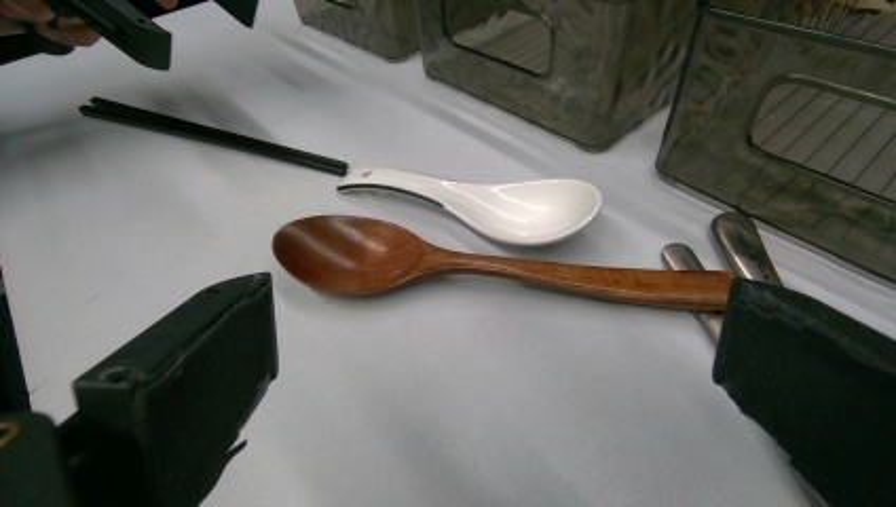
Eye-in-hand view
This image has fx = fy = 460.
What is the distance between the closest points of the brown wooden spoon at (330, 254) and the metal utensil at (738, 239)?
Roughly 10 mm.
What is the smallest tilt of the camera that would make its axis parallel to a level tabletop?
Roughly 47°.
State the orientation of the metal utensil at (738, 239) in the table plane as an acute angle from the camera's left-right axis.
Roughly 89°.
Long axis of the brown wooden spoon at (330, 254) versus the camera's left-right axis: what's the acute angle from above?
Roughly 7°.
